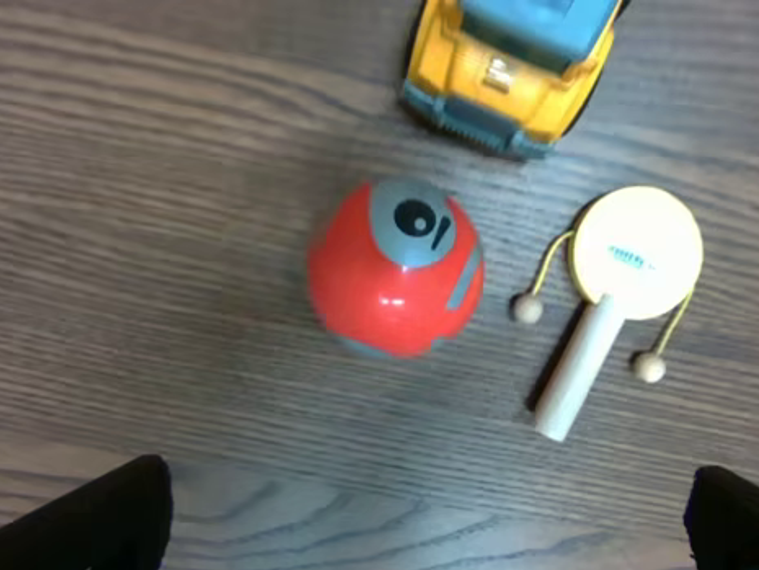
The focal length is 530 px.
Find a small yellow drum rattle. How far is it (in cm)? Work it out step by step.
Location: (635, 239)
Edges: (554, 440), (642, 187)
Size in pixels = sqrt((642 - 554)^2 + (440 - 187)^2) = 268 px
True size ≈ 10.0 cm
Depth = focal length * true size / size in pixels = 530 * 10.0 / 268 = 19.8 cm
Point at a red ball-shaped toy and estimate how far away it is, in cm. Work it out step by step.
Location: (395, 263)
Edges: (347, 341), (452, 197)
Size in pixels = sqrt((452 - 347)^2 + (341 - 197)^2) = 178 px
True size ≈ 5.4 cm
Depth = focal length * true size / size in pixels = 530 * 5.4 / 178 = 16.1 cm
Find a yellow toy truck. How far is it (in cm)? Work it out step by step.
Location: (508, 56)
Edges: (405, 79), (598, 79)
Size in pixels = 598 - 405 = 193 px
True size ≈ 6.0 cm
Depth = focal length * true size / size in pixels = 530 * 6.0 / 193 = 16.5 cm
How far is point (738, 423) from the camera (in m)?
0.220
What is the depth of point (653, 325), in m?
0.213
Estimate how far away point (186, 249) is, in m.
0.202
